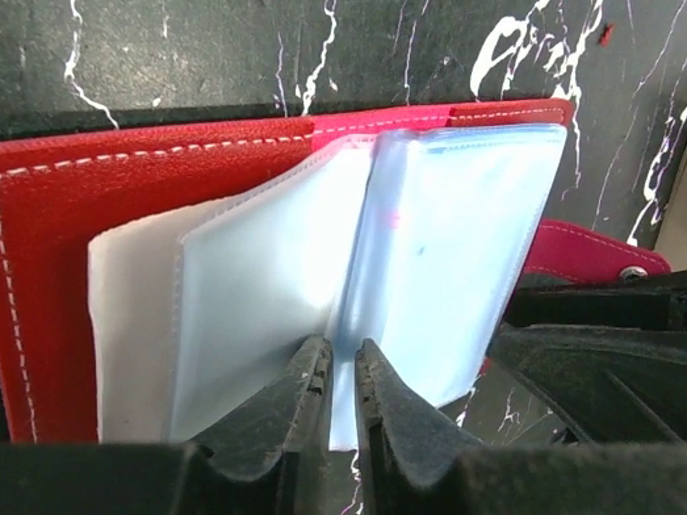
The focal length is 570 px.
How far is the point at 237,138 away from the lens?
10.4cm

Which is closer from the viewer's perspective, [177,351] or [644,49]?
[177,351]

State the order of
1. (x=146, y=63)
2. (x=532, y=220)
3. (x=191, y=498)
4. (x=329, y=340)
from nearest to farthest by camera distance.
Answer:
(x=191, y=498) < (x=146, y=63) < (x=329, y=340) < (x=532, y=220)

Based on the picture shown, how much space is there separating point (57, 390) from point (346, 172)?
69mm

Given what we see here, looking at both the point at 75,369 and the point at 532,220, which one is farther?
the point at 532,220

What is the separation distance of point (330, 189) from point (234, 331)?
35 mm

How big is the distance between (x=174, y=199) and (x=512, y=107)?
3.86 inches

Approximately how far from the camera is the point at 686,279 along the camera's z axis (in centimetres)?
18.1

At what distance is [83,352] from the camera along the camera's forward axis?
0.102 meters

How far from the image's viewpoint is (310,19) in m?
0.104

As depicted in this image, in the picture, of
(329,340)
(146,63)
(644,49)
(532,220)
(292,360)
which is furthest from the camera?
(644,49)

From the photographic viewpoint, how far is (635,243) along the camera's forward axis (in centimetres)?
28.1

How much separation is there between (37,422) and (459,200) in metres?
0.103

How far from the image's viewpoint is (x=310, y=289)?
0.128m

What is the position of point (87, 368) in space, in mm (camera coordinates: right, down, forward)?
(-47, 21, 104)

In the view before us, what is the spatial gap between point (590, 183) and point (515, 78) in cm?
8.1

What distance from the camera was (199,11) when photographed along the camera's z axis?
91 millimetres

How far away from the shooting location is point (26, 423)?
101 millimetres

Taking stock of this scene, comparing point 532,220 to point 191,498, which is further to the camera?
point 532,220

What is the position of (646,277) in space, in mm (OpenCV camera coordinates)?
(102, 7, 188)

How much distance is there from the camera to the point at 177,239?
10.1cm

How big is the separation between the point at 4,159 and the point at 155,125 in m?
0.023

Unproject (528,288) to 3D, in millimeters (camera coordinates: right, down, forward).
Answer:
(67, 11, 204)
